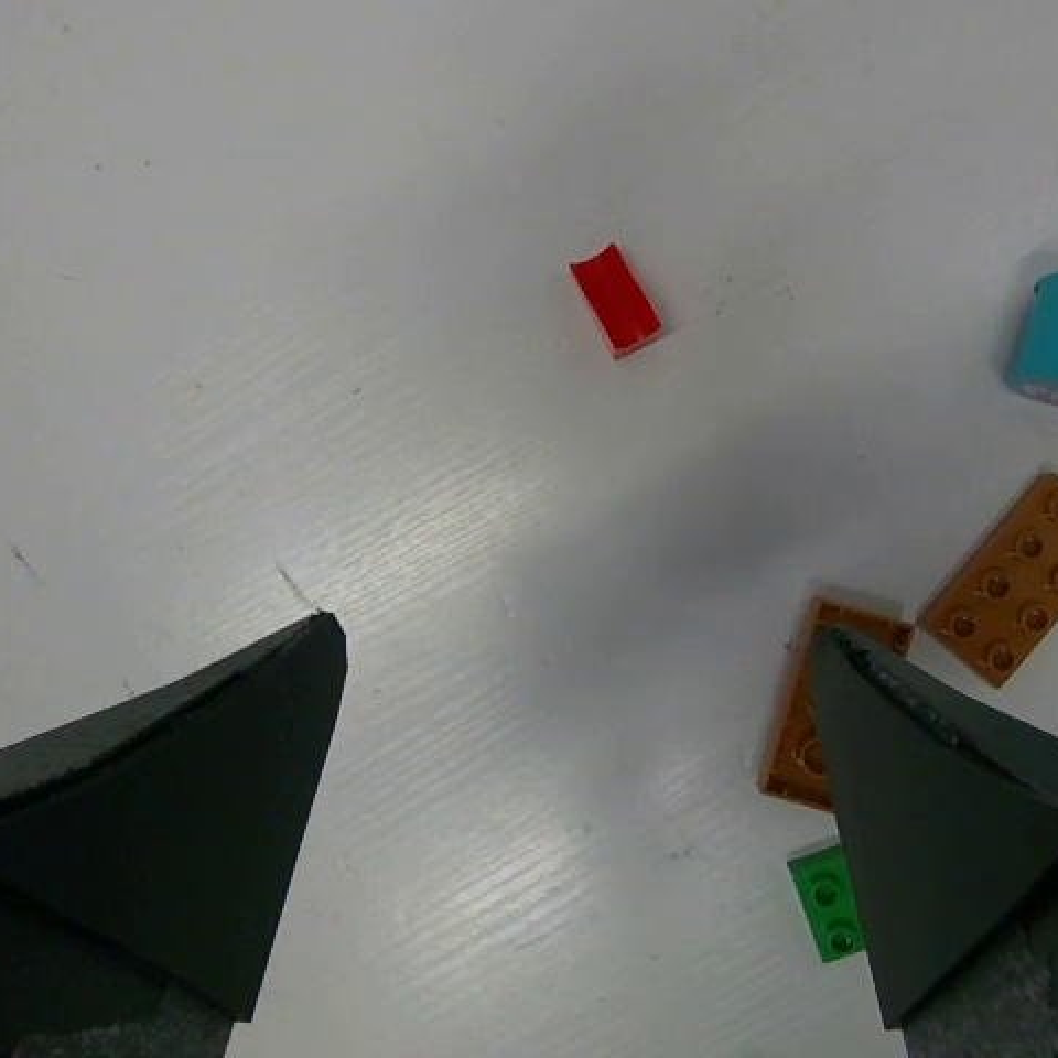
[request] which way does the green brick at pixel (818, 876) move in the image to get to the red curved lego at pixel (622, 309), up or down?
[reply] up
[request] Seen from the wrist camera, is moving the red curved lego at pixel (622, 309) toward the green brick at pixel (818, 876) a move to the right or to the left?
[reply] right
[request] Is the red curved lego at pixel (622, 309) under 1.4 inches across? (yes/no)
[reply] yes
